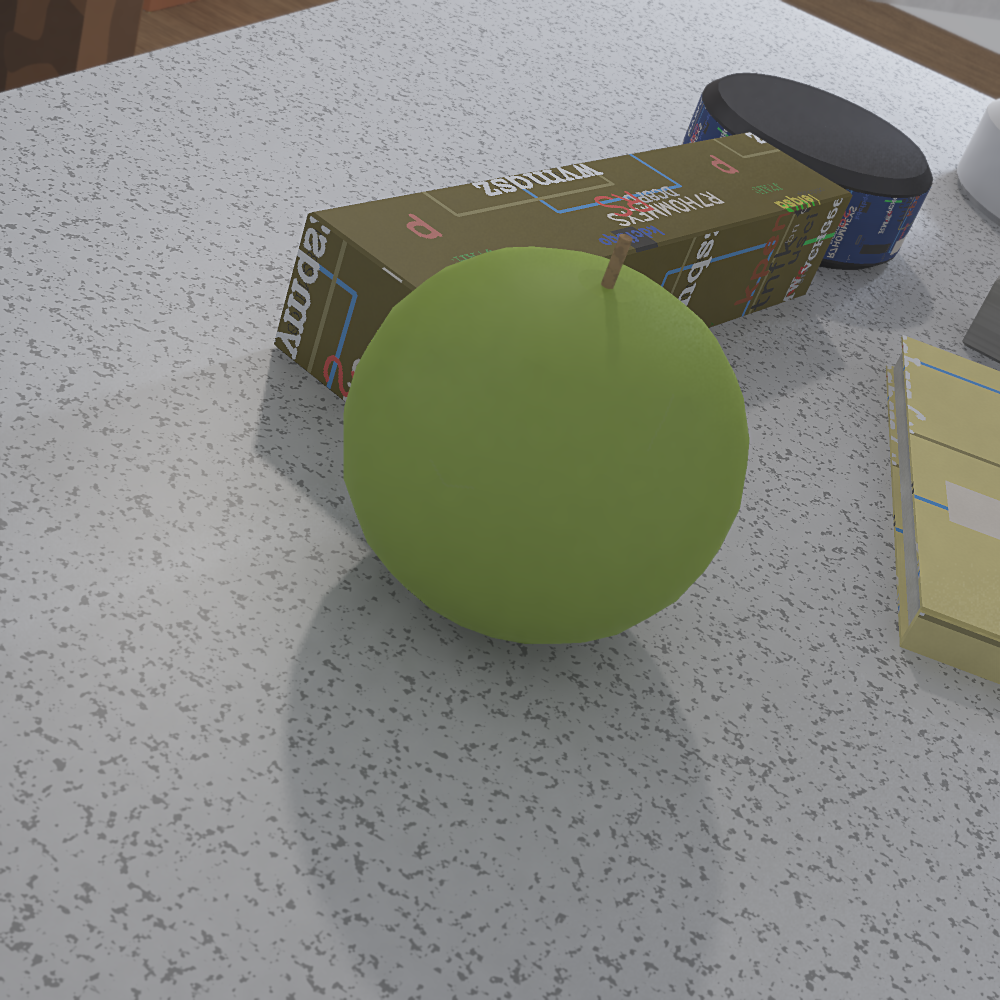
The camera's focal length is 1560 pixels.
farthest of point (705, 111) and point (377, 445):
point (705, 111)
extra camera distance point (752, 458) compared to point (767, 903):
12.8 centimetres
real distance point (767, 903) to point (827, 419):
19.0 centimetres
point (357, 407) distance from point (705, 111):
27.8 centimetres
